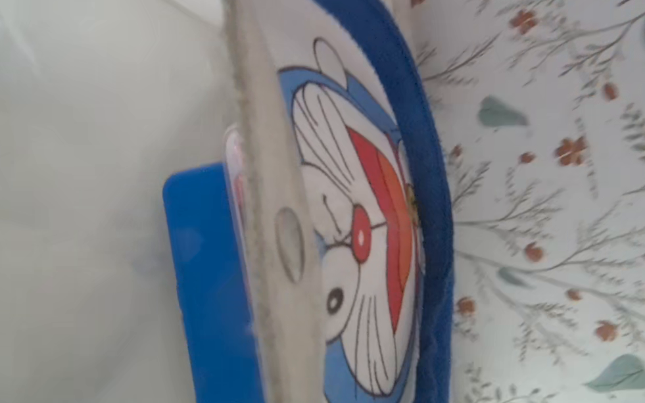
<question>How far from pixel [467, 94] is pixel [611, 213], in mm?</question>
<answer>Estimated: 108 millimetres.</answer>
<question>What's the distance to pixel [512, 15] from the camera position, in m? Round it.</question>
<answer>0.29 metres, roughly.</answer>
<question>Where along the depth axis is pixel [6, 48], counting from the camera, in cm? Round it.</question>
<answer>It's roughly 18 centimetres from the lens.</answer>
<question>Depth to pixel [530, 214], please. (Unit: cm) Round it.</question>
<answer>Maybe 28 centimetres.</answer>
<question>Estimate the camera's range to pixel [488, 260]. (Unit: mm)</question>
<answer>About 295 millimetres from the camera.</answer>
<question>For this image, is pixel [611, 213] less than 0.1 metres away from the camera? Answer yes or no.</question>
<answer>No</answer>
